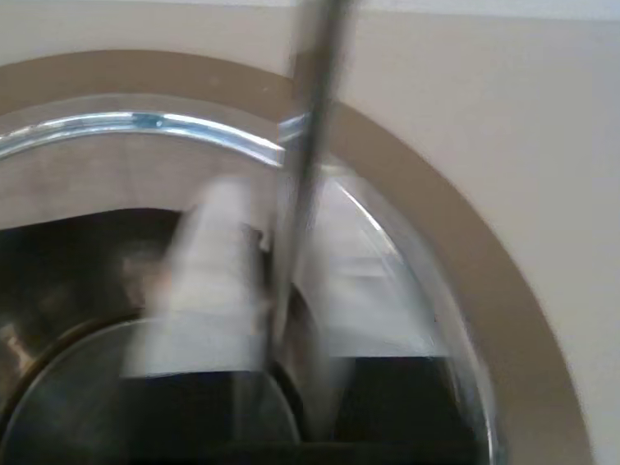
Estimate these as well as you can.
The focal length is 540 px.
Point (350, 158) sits 225 mm from the camera.
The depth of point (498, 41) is 280 mm.
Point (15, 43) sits 224 mm from the camera.
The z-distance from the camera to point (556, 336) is 209 mm.
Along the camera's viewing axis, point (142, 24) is 243 mm out.
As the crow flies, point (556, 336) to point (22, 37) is 256 mm.
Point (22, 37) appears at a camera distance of 226 mm.
